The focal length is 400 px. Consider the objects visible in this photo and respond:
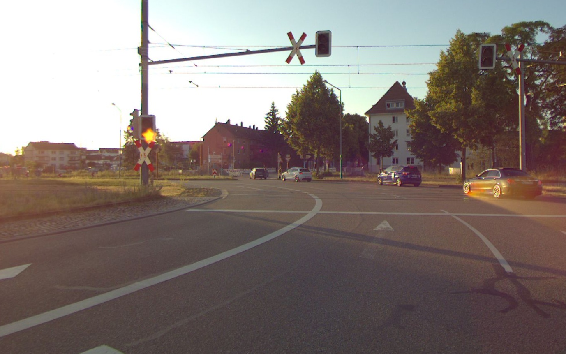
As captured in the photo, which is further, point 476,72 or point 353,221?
point 476,72

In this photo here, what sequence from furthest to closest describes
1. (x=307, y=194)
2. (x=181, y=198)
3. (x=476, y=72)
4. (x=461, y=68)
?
(x=476, y=72) → (x=461, y=68) → (x=307, y=194) → (x=181, y=198)

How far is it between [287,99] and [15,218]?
1590 inches

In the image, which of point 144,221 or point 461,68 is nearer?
point 144,221

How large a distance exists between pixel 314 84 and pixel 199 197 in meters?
35.0

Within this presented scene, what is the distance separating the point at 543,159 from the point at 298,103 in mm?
28082

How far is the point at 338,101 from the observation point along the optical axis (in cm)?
4875

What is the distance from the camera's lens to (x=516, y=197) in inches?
683

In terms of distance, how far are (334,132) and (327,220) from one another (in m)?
35.6

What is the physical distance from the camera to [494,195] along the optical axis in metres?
18.0

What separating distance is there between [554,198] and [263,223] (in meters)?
13.9

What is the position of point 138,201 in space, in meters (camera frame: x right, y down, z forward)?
(-4.68, 0.74, 13.36)

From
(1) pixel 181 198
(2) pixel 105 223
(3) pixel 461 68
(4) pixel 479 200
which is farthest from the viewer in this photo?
(3) pixel 461 68

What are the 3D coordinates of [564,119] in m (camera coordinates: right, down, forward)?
(27.74, -5.42, 38.64)

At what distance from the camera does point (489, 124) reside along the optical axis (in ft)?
97.8

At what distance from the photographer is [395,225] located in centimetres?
935

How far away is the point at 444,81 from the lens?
1201 inches

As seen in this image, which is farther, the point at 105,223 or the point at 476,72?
the point at 476,72

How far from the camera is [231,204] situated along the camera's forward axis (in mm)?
13055

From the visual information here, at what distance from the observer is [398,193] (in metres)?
18.9

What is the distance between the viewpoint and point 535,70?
33.5m

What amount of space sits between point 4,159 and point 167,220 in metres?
78.9

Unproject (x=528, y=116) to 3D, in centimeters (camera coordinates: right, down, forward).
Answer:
(1924, -458, 3087)
